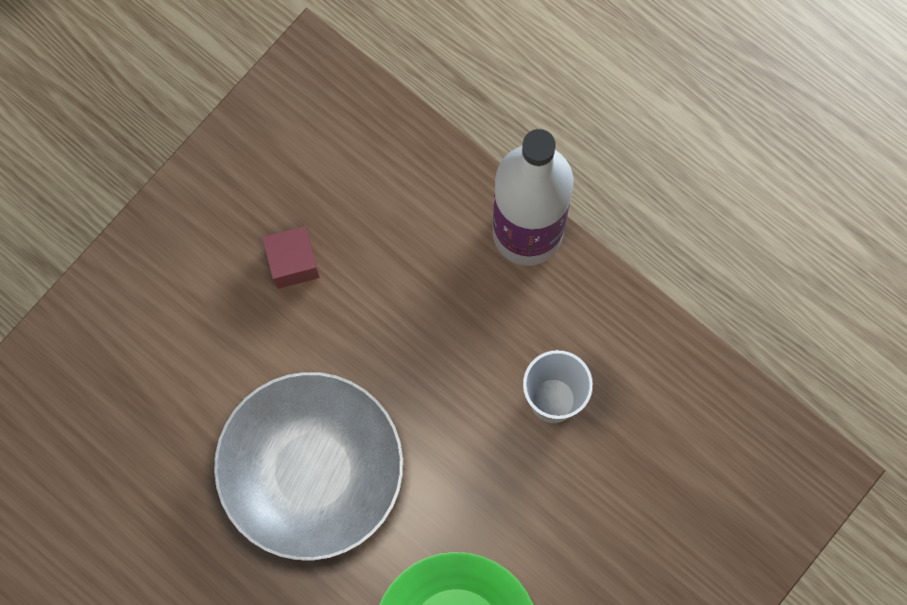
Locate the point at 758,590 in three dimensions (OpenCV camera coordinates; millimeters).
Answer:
(313, 295, 1745)

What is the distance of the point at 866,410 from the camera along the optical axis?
98.77 inches

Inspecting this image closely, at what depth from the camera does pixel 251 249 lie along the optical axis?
1.83 meters

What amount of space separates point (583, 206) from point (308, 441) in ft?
3.02

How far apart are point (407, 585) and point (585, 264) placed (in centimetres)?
38.9

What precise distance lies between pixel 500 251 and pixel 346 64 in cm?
27.2

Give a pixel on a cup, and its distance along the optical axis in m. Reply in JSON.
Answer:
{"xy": [557, 386], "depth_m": 1.790}

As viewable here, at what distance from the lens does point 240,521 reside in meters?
1.73

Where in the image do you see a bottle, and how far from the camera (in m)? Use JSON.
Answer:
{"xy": [532, 200], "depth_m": 1.619}

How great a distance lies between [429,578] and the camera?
1740mm

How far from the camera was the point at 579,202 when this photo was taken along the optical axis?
2.58 metres

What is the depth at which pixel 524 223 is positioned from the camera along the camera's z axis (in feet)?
5.45

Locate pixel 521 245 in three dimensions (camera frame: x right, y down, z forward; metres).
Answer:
(0.069, -0.059, 1.744)

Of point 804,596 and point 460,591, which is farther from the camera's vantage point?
point 804,596

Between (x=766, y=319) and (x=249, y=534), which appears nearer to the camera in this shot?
(x=249, y=534)

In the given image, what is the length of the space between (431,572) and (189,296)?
1.285ft

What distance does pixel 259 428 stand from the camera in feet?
5.81

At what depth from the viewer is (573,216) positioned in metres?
2.58
